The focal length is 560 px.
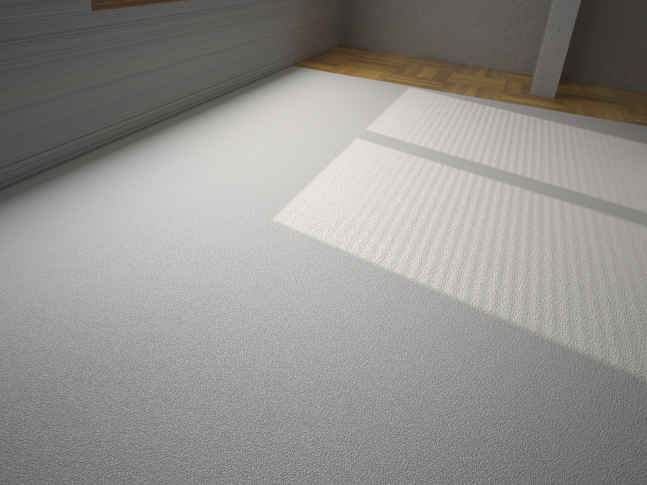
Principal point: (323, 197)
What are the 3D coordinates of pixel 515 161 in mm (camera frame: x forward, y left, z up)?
(3237, -1115, 212)

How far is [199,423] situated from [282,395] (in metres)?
0.22

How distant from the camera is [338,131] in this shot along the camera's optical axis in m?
3.45

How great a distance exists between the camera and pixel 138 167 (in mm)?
2670

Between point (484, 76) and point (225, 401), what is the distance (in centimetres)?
465

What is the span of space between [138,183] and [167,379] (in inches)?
49.6

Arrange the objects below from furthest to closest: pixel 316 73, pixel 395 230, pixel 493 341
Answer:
1. pixel 316 73
2. pixel 395 230
3. pixel 493 341

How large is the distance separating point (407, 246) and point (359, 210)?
0.34 metres

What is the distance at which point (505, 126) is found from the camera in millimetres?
3869

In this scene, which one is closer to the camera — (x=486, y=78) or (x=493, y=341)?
(x=493, y=341)

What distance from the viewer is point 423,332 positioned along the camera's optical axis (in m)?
1.72

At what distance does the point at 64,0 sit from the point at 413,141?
1998 millimetres

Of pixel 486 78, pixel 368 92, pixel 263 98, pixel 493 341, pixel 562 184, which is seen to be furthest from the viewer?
pixel 486 78

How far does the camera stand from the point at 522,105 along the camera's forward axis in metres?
4.45

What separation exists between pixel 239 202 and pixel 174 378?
1.07 meters

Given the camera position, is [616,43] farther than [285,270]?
Yes

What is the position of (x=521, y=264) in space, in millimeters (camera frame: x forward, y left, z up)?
(2157, -765, -259)

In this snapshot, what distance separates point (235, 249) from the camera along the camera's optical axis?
2.07 meters

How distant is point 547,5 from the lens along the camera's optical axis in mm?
5371

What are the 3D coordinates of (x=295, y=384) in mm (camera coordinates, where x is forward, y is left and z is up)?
(1478, 74, -494)

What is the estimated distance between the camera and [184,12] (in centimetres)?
327

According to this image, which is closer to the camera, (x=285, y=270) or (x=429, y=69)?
(x=285, y=270)

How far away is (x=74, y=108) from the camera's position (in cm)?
261
